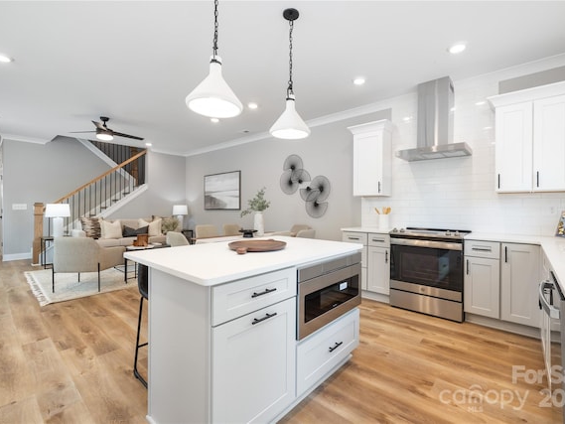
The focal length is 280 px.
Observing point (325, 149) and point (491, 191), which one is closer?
point (491, 191)

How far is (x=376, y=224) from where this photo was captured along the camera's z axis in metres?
4.23

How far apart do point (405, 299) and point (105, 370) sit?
305cm

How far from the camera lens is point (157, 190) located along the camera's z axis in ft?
25.9

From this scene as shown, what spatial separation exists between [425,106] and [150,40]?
3.15 m

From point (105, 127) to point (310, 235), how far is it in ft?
13.1

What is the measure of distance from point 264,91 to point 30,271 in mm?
5472

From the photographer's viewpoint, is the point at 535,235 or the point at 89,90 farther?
the point at 89,90

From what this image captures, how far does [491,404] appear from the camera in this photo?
1751 mm

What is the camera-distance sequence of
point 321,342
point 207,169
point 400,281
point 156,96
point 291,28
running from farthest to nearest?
point 207,169 > point 156,96 > point 400,281 > point 291,28 > point 321,342

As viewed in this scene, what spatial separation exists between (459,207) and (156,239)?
19.8 ft

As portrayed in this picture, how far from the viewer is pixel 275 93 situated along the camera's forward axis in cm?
397

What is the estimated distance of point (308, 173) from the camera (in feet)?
17.0

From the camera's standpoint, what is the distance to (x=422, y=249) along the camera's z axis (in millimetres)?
3187

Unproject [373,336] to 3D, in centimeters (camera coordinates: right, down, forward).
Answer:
(90, 121, 273)

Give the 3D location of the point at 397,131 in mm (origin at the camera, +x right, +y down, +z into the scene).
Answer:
(1657, -1150, 3975)

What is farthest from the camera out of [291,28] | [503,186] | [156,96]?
[156,96]

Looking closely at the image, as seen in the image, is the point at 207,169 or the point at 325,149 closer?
the point at 325,149

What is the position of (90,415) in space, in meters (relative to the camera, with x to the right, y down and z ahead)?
(-1.15, 1.23, 1.77)

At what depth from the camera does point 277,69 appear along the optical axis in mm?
3249

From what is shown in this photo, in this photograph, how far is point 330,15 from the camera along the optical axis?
2.31m

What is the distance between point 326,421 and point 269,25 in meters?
2.98

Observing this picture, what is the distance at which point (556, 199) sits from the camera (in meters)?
2.79
